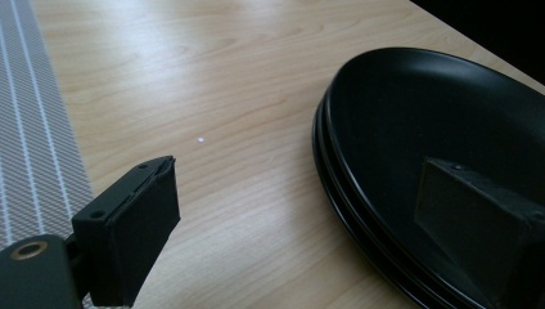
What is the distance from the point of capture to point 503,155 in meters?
0.216

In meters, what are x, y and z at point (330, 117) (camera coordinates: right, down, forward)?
(0.035, -0.022, 0.170)

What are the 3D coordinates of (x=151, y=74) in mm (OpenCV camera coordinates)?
(-98, -65, 225)

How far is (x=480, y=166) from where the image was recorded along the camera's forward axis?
21.2 cm

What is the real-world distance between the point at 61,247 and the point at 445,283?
13.9cm

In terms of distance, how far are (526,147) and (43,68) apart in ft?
1.232

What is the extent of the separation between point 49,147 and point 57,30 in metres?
0.132

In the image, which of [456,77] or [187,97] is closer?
[187,97]

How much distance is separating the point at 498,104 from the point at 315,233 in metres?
0.195

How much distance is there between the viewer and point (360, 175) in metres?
0.145

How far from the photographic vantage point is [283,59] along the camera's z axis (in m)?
0.272

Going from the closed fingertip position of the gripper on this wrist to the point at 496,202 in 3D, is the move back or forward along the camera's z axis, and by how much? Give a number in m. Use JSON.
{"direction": "back", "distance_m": 0.047}

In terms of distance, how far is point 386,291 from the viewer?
155mm

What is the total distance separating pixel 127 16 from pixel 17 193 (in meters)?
0.197

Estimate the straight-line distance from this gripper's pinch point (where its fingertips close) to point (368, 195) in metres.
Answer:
0.047

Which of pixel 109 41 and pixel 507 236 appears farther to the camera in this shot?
pixel 109 41

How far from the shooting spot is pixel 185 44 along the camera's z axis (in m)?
0.259

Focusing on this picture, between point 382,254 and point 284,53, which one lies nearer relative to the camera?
point 382,254

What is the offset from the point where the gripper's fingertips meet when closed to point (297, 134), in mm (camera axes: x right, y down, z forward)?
(10, -23, 102)

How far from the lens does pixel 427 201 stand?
0.090m

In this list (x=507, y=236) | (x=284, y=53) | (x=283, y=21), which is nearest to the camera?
(x=507, y=236)

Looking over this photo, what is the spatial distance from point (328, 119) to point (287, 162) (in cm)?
4.5

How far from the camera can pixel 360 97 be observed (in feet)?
0.678

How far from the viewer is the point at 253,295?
14.1cm

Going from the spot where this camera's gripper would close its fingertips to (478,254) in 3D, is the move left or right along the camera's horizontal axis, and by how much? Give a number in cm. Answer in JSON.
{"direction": "right", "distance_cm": 4.4}

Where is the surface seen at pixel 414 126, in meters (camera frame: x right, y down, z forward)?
(0.111, -0.022, 0.217)

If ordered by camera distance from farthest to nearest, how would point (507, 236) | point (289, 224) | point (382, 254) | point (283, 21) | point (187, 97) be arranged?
point (283, 21) → point (187, 97) → point (289, 224) → point (382, 254) → point (507, 236)
